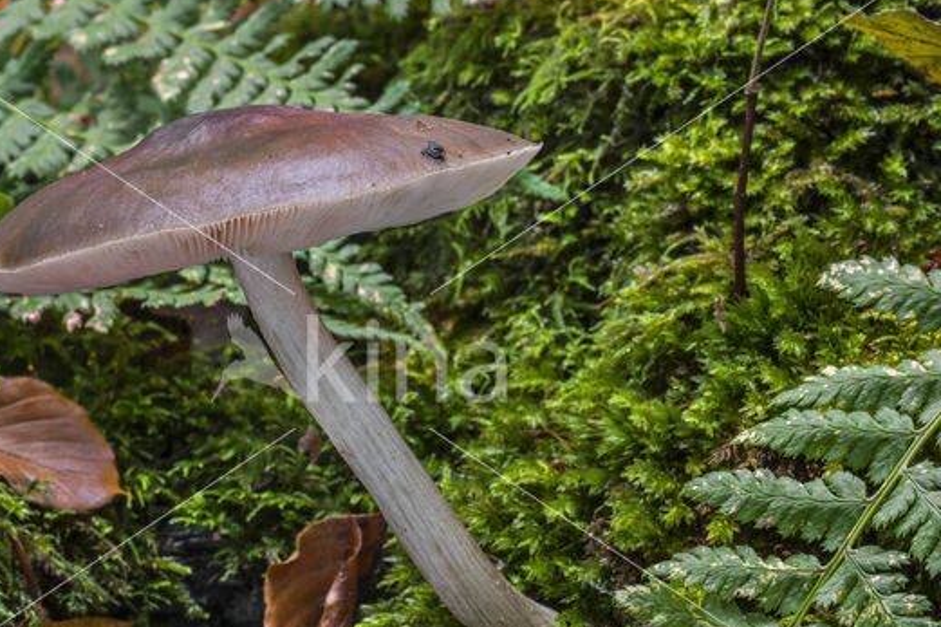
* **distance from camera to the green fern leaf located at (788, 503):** 17.8 cm
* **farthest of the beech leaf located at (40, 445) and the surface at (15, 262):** the beech leaf located at (40, 445)
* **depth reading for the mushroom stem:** 21.1 cm
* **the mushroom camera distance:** 19.3 cm
